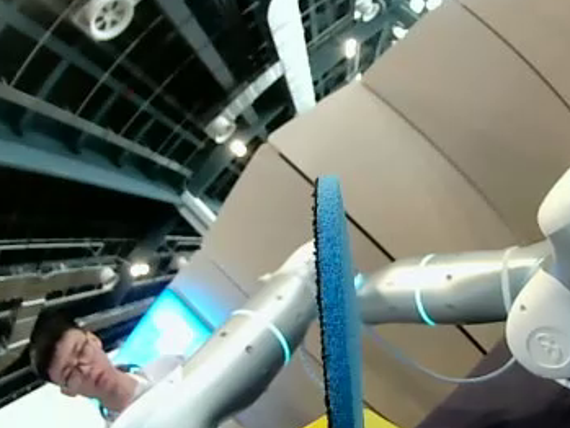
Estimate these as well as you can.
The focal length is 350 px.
(1) Report the depth value at point 311,146.
A: 4.35 metres
B: 2.71 metres
C: 1.69 metres
D: 6.98 metres
Solution: C
(2) Given point 556,311 and point 271,159, return the one farther from the camera.
A: point 271,159
B: point 556,311
Solution: A
(3) what depth is point 529,105 at
A: 2.94 metres
B: 1.51 metres
C: 0.78 metres
Solution: B
